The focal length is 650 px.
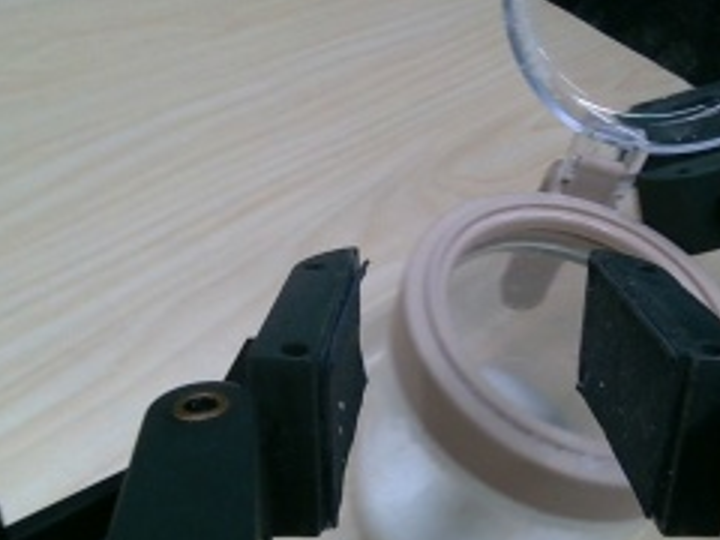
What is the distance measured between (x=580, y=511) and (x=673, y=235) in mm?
83

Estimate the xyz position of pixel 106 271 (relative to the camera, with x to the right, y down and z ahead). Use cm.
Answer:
(-9.1, 0.1, 24.8)

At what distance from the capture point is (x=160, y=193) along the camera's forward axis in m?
0.278

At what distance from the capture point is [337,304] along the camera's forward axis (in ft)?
0.298

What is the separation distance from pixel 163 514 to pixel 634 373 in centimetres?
6.1

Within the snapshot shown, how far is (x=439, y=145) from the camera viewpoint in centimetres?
32.8

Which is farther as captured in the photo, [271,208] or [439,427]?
[271,208]

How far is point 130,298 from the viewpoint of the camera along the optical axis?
0.241 meters

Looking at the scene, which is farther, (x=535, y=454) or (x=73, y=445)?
(x=73, y=445)

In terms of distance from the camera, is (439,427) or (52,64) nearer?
(439,427)

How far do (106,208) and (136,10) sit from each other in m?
0.157

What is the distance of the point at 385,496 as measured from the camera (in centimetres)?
16.3

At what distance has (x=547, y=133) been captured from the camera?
1.142 feet

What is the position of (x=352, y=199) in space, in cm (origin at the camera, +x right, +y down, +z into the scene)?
(-0.2, -3.1, 29.1)

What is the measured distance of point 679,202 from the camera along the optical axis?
153mm

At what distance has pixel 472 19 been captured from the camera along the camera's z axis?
424 millimetres

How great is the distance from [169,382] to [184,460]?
16.1 centimetres

